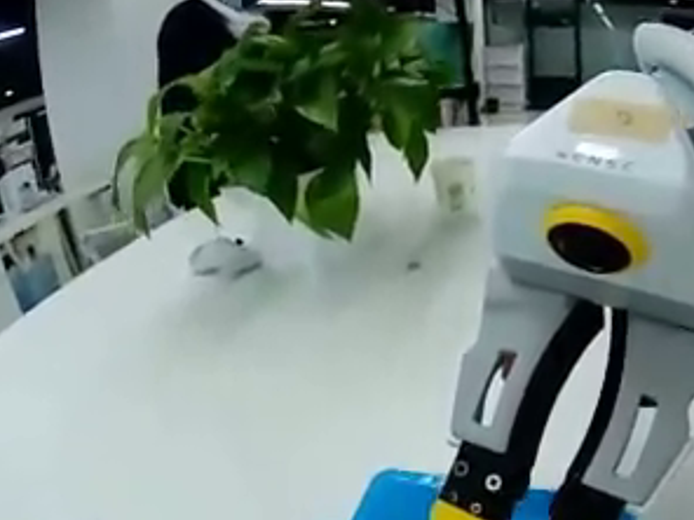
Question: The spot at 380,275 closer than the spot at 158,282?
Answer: yes

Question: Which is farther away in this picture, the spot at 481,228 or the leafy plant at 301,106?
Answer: The spot at 481,228, it's more distant.

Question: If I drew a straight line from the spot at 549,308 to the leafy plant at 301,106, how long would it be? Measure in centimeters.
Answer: Estimated: 34.4 centimetres.

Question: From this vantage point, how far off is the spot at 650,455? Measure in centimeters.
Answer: Maybe 11.7 centimetres.

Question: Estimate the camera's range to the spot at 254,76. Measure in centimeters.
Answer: It's about 50.5 centimetres away.

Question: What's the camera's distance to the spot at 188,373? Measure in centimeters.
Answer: About 45.5 centimetres from the camera.

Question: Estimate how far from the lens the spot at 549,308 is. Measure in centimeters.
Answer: Roughly 15.6 centimetres from the viewpoint.

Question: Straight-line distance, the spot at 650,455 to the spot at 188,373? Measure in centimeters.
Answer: About 42.0 centimetres apart.

